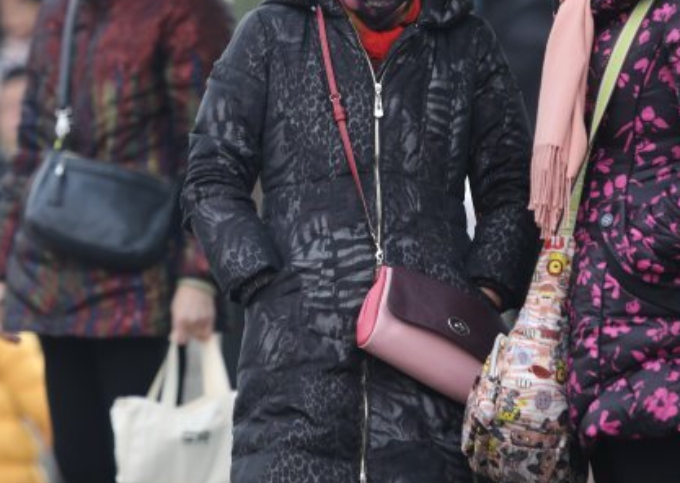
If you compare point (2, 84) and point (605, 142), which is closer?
point (605, 142)

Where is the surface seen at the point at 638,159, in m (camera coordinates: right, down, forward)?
(0.48, -0.13, 7.94)

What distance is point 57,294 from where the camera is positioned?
10499 mm

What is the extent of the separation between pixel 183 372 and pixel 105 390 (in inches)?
14.8

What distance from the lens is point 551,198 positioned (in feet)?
26.4

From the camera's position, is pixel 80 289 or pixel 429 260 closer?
pixel 429 260

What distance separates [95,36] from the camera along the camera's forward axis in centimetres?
1070

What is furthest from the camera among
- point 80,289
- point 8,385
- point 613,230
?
point 8,385

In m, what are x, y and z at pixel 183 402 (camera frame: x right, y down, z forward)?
(-0.37, 0.38, 11.78)

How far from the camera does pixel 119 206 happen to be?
10.4 meters

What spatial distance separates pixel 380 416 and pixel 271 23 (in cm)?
82

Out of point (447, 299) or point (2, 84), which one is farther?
point (2, 84)

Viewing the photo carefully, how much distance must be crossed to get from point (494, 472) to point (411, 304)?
337 mm

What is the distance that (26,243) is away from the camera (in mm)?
10668

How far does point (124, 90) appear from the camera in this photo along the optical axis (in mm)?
10567

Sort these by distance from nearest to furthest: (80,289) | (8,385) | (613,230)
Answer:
(613,230)
(80,289)
(8,385)

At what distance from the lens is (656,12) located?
25.9 ft

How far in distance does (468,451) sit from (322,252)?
0.50 meters

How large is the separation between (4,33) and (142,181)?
9.54 metres

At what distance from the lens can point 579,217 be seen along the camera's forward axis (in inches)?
319

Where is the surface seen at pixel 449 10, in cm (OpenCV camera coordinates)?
(19, -41, 873)

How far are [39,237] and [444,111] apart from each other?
2014mm

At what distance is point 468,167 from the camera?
8.83 meters
